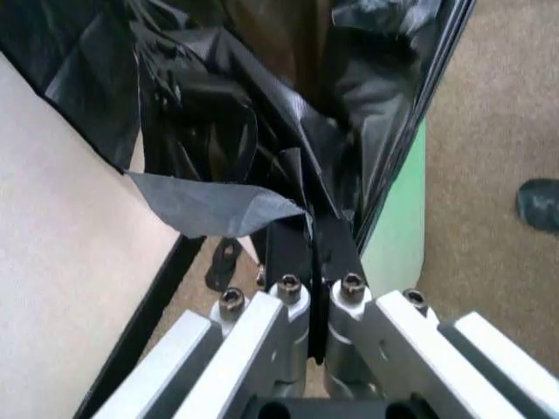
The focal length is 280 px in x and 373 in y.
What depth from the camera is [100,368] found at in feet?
1.544

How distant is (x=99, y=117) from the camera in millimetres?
363

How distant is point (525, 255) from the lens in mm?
332

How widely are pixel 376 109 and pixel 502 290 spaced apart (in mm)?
317

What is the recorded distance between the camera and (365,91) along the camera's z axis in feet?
0.389

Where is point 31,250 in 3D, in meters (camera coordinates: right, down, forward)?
(-0.335, 0.038, 0.378)

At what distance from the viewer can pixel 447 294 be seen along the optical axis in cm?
35.1

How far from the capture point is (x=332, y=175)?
4.58 inches

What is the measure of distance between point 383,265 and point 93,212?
41.5cm

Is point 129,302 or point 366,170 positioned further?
point 129,302

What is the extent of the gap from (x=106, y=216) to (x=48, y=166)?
0.092 metres

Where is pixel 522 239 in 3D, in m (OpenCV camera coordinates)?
(0.293, 0.024, 0.341)

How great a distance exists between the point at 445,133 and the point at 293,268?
463mm

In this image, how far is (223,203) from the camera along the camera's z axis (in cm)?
10.7

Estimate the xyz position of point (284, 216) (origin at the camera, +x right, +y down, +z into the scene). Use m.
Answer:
(0.002, 0.001, 0.110)

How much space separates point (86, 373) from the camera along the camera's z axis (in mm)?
455

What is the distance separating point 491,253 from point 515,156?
12.3 cm

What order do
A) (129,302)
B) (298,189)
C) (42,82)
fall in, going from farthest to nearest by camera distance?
1. (129,302)
2. (42,82)
3. (298,189)

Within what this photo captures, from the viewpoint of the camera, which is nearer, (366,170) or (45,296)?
(366,170)

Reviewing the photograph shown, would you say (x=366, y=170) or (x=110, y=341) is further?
(x=110, y=341)

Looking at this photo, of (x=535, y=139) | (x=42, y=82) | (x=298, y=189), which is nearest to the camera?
(x=298, y=189)

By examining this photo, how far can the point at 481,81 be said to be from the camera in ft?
1.559

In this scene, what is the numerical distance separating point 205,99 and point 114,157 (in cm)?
32.2
